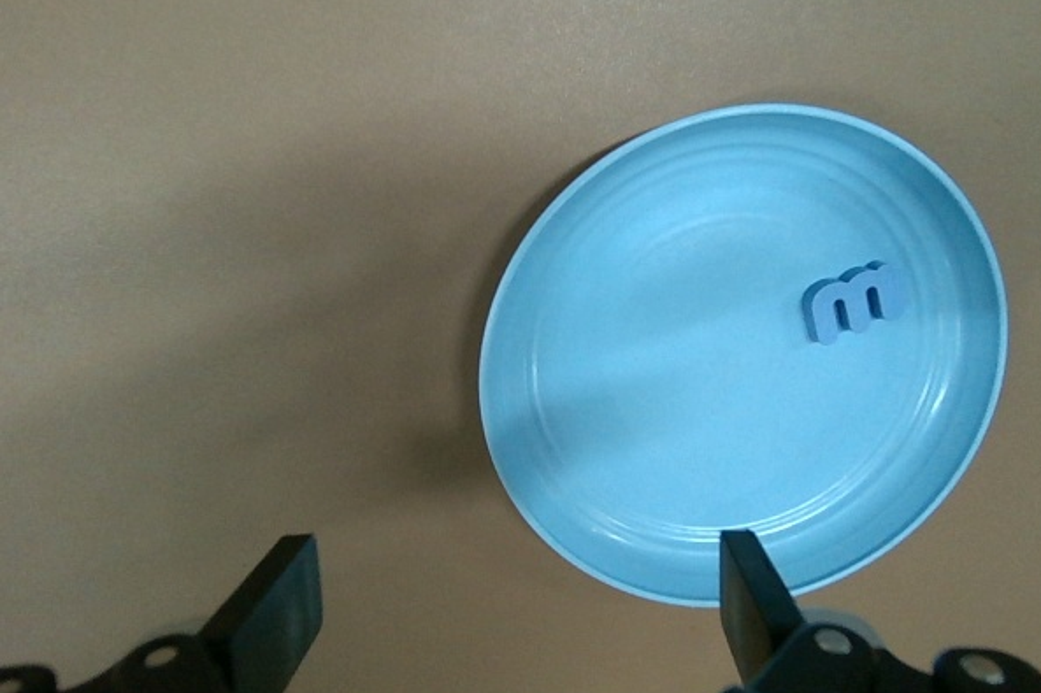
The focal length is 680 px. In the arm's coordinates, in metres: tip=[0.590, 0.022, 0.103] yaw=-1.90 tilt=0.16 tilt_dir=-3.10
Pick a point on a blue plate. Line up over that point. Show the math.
Blue plate: at (746, 330)
Where the gripper would land: (519, 390)
Gap right in the picture ≈ 0.088 m
Gap up in the picture ≈ 0.016 m
Picture right, in the arm's axes = (cos(yaw), sin(yaw)) = (cos(-1.90), sin(-1.90)) = (-0.323, -0.946)
Picture up, in the arm's axes = (-sin(yaw), cos(yaw)) = (0.946, -0.323)
Move = gap right * picture right + gap up * picture up = 0.088 * (-0.323, -0.946) + 0.016 * (0.946, -0.323) = (-0.013, -0.088) m
Goal = tip + move = (0.590, 0.022) + (-0.013, -0.088) = (0.577, -0.066) m
Distance to move = sqrt((-0.013)^2 + (-0.088)^2) = 0.089 m
Lined up before moving (within 0.02 m)? 0.089 >= 0.02, so no
